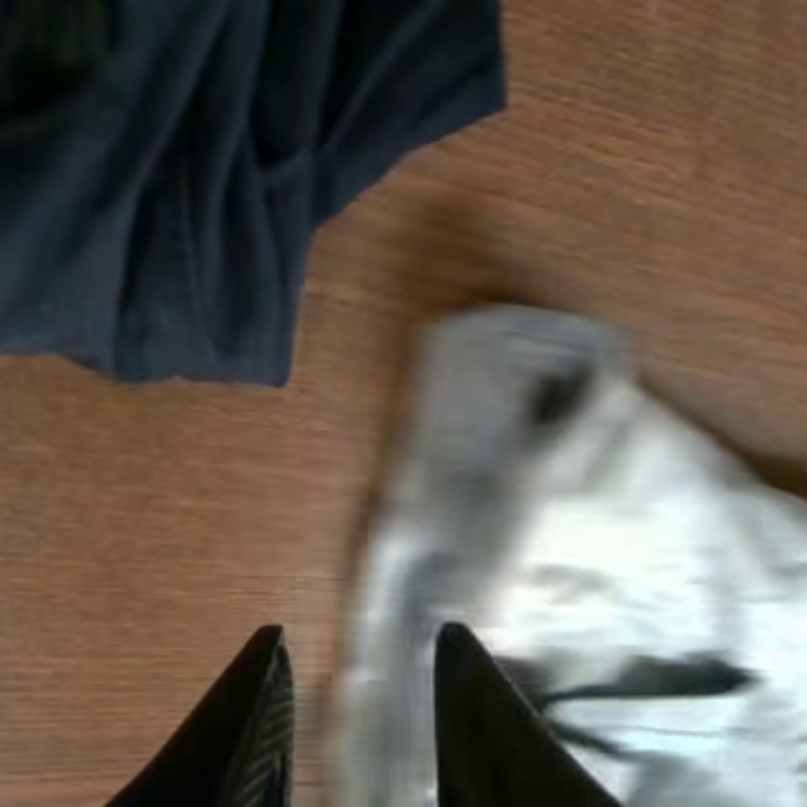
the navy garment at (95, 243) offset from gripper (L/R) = 4.8 centimeters to the left
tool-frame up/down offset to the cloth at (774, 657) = 12.2 centimeters down
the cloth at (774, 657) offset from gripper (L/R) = 14.4 centimeters to the right
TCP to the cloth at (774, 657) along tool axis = 12.1 centimeters
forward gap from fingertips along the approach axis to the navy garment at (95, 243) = 5.9 centimeters
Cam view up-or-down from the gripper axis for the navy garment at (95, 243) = up
